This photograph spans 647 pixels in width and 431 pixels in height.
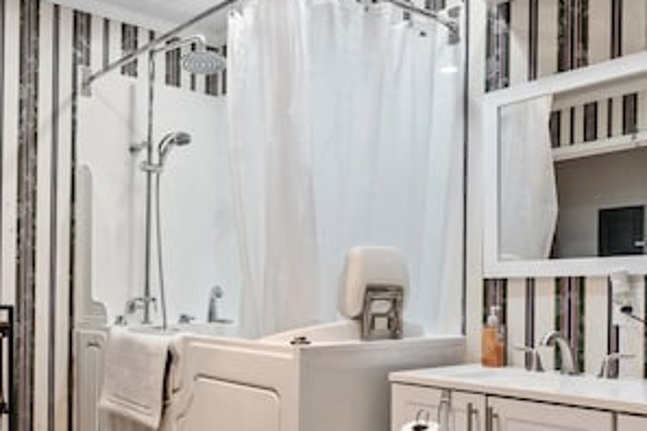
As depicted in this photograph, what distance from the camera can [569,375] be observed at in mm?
2185

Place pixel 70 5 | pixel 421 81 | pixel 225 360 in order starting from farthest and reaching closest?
pixel 70 5
pixel 421 81
pixel 225 360

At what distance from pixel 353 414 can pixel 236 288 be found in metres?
0.83

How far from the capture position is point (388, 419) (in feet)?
7.21

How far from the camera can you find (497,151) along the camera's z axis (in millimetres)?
2542

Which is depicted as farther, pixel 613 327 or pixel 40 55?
pixel 40 55

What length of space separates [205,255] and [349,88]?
1.26 m

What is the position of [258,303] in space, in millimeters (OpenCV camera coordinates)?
(-217, 287, 2226)

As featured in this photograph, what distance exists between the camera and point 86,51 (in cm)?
322

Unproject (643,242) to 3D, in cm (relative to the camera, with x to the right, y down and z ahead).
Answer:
(90, 9, 218)

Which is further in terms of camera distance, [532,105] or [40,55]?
[40,55]

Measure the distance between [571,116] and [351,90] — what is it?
69 centimetres

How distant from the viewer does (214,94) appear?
3.56m

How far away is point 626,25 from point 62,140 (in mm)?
2224

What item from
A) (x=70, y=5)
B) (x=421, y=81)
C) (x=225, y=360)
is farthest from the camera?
(x=70, y=5)

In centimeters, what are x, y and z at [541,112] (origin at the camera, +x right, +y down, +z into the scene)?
(68, -32, 244)

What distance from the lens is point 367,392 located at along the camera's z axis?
212 centimetres

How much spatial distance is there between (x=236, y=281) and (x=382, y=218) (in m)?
0.67

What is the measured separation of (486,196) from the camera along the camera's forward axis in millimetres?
2537

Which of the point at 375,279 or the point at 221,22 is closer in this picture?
the point at 375,279

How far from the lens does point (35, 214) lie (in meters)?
2.95

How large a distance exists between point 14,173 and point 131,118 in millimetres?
608

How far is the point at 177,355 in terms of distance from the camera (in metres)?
2.35
